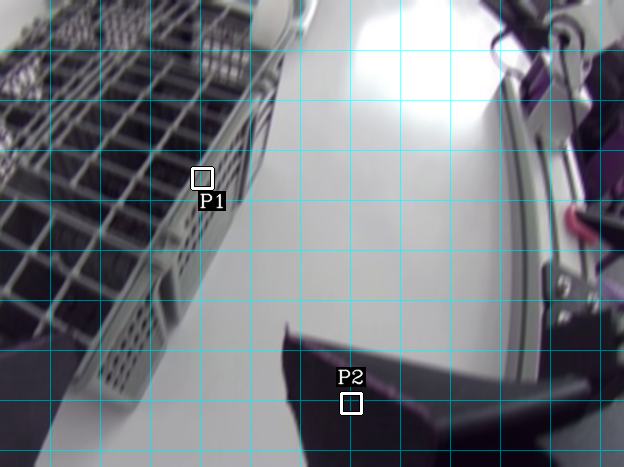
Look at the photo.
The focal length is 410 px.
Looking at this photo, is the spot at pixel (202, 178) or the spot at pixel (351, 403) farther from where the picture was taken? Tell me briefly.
Probably the spot at pixel (202, 178).

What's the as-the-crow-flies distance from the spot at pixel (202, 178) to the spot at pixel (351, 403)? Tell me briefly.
Best guess: 4.2 inches.

